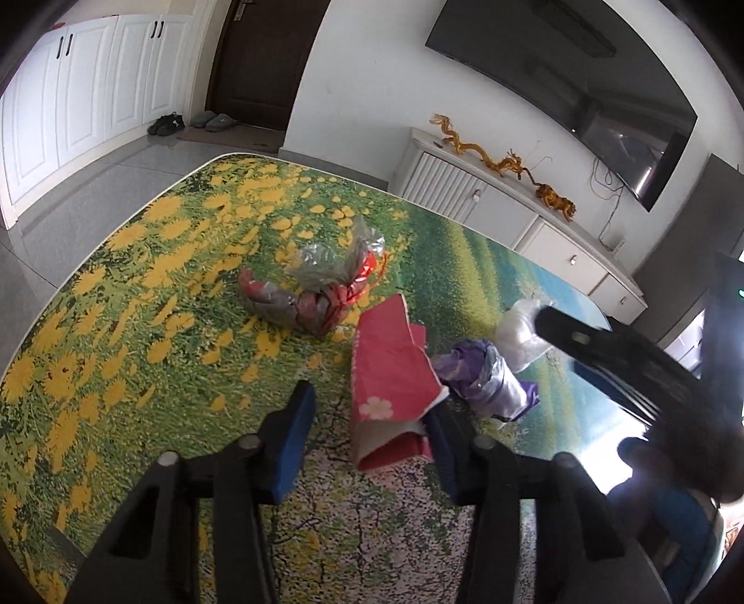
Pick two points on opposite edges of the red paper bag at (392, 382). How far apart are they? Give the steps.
Actual span ≈ 3.6 cm
Endpoints: (351, 382), (440, 383)
Apparent span = √((440 - 351)² + (383 - 382)²) = 89 px
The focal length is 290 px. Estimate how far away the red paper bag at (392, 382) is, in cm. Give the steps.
Depth = focal length · actual span / apparent span = 290 · 3.6 / 89 = 11.7 cm
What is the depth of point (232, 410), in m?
0.112
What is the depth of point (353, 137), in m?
1.194
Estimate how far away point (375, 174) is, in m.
1.320
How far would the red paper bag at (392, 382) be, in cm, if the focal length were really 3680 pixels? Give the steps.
Depth = focal length · actual span / apparent span = 3680 · 3.6 / 89 = 148.9 cm
